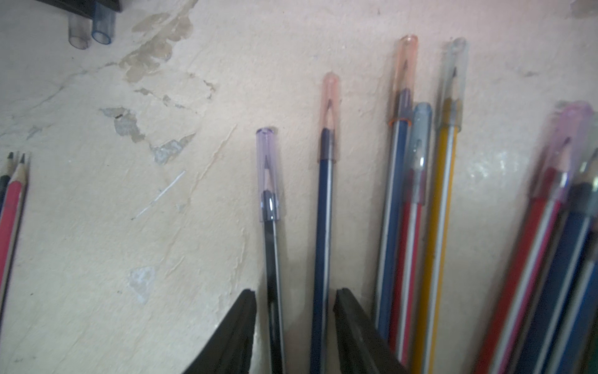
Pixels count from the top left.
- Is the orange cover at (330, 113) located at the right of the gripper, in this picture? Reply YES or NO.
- YES
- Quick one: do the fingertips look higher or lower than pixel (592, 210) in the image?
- Lower
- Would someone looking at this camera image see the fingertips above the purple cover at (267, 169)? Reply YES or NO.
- NO
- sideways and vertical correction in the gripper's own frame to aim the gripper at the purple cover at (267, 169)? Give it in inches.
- Left by 0.6 in, up by 1.7 in
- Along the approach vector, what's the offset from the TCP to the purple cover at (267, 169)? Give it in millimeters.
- 46 mm
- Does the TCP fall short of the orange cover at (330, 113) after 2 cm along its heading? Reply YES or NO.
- YES
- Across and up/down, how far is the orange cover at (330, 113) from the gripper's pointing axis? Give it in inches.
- Right by 0.7 in, up by 2.7 in
